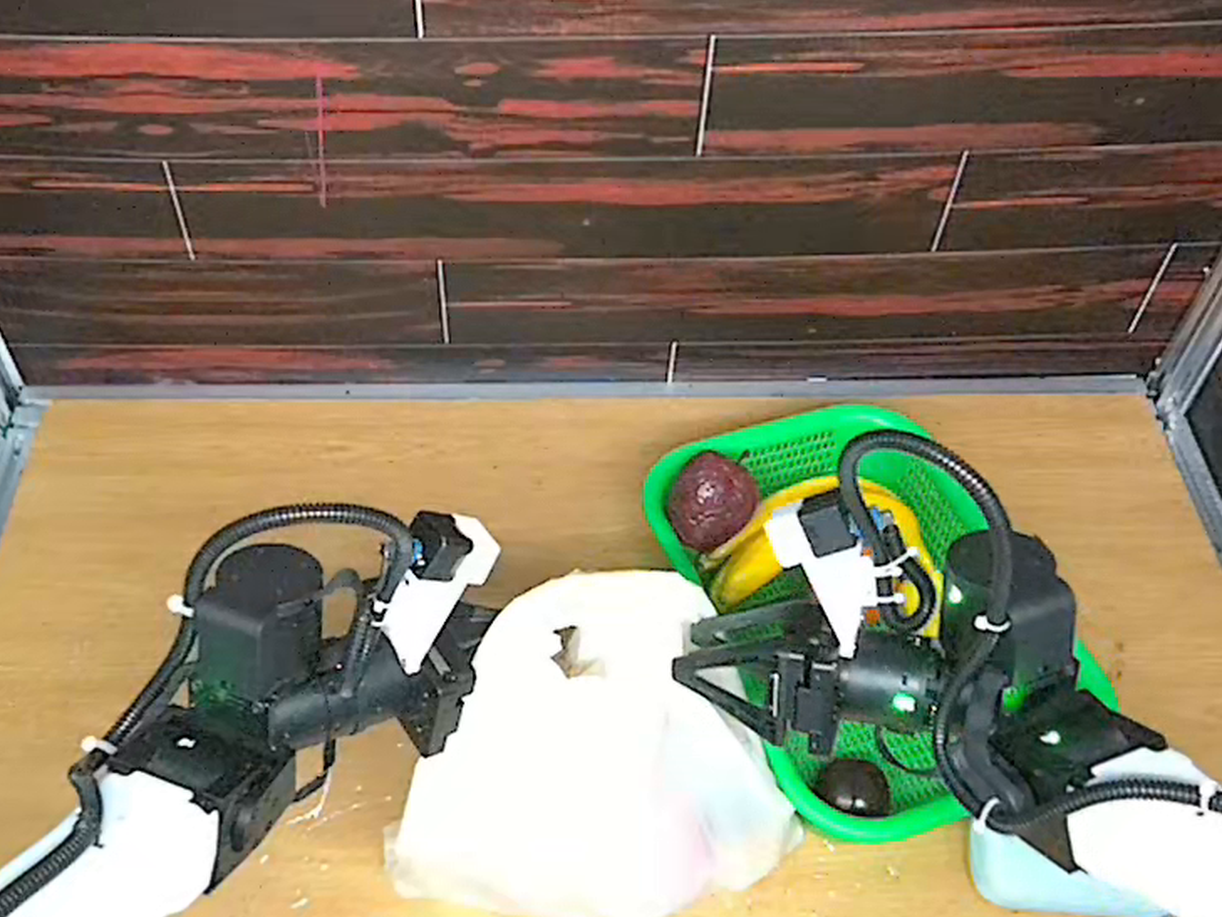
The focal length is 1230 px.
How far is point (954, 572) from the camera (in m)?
0.661
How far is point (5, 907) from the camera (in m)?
0.492
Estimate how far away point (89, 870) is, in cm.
53.7
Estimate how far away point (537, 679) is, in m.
0.729
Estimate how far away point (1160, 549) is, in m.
1.130
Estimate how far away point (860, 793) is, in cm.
88.8
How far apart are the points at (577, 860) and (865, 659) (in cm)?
25.4
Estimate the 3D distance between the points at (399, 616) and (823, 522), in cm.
24.8
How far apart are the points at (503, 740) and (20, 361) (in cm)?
75.3
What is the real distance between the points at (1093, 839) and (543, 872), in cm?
36.8
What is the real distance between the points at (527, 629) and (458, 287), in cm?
49.6
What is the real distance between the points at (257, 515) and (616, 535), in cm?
53.5
